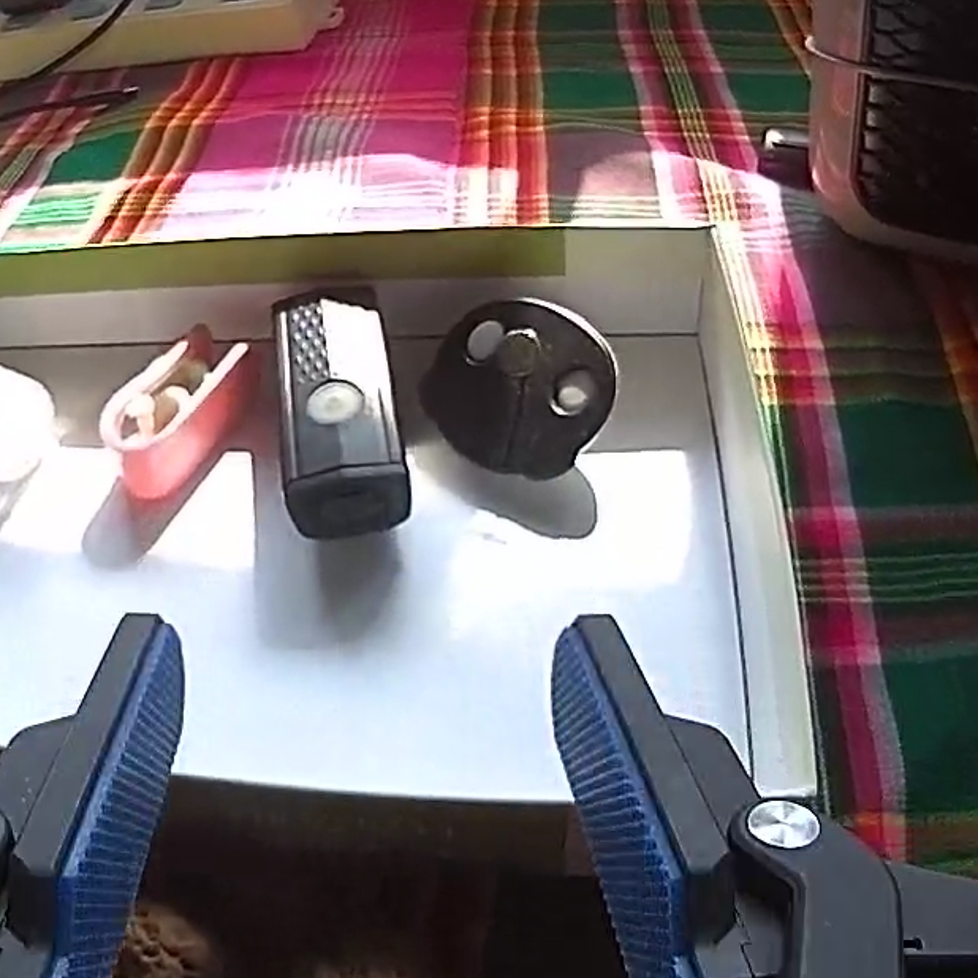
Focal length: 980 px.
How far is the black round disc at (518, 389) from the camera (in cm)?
23.0
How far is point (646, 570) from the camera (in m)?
0.199
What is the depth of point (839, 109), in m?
0.241
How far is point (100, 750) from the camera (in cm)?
9.0
